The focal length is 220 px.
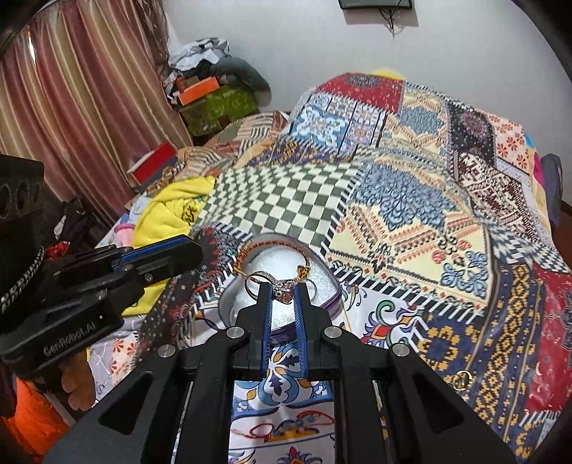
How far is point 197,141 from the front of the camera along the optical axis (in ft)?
5.444

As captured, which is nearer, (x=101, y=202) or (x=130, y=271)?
(x=130, y=271)

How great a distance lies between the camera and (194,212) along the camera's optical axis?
0.465 m

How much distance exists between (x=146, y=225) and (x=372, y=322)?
49.8cm

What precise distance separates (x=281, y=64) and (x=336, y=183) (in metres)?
1.488

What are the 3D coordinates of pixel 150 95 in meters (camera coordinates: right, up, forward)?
(-1.029, 1.131, 1.276)

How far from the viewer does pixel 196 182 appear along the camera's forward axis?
0.500 meters

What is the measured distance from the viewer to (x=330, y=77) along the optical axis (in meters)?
1.135

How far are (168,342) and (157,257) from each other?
0.513 feet

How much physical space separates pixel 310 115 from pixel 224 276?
0.444 m

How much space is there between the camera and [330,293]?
0.163 meters

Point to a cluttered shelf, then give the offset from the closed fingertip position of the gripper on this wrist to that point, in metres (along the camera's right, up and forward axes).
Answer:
[211,96], offset (-0.458, 0.987, 1.102)

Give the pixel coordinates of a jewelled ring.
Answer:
(282, 287)

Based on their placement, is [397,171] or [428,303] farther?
[397,171]

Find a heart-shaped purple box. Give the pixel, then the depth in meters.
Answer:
(228, 303), 0.184 meters

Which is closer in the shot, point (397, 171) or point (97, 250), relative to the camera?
point (97, 250)

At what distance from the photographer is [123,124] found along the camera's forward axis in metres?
1.250

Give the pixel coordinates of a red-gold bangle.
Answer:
(275, 245)

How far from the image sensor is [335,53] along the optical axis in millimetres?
974

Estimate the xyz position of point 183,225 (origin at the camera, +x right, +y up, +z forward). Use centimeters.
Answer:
(-21.0, 2.4, 45.5)

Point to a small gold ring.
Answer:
[462, 378]

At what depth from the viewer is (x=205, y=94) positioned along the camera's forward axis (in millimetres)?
1207
